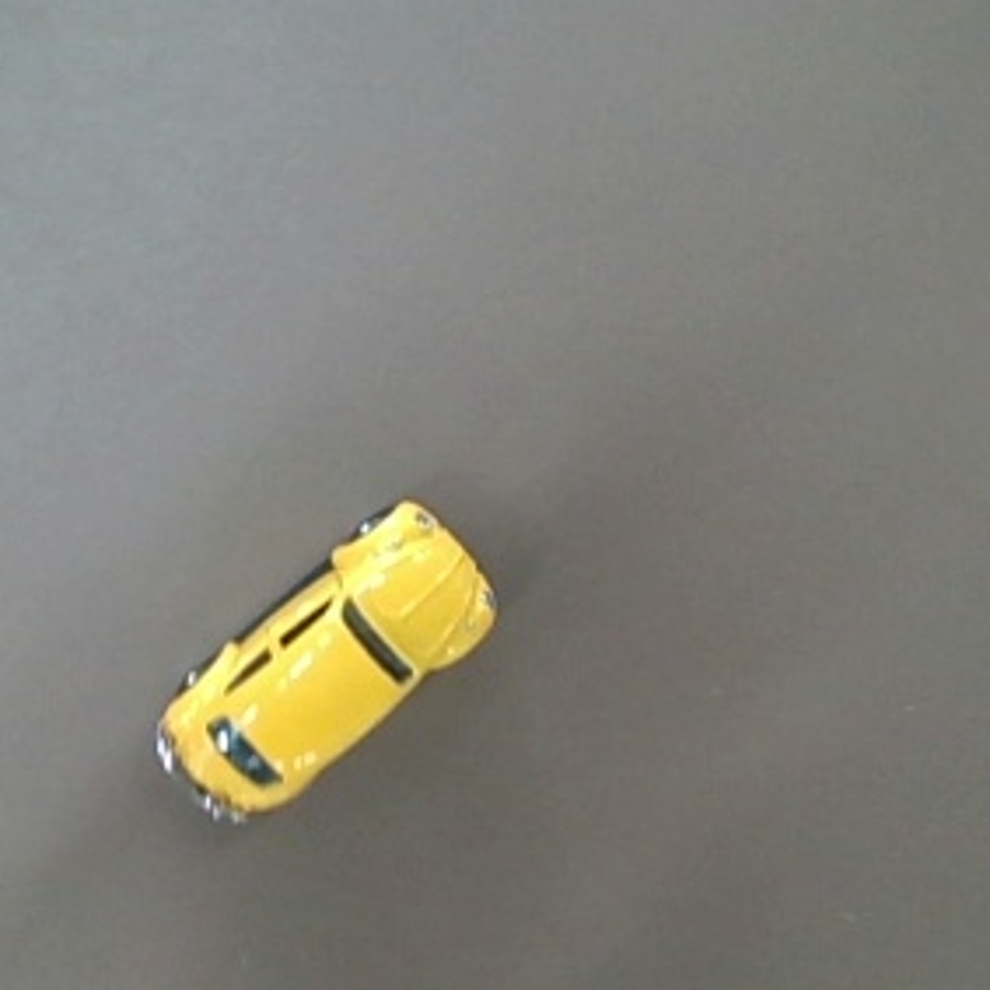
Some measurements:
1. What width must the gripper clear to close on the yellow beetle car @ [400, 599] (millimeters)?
48 mm
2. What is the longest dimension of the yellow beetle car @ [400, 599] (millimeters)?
108 mm
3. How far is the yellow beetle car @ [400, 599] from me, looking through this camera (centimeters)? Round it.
39 cm
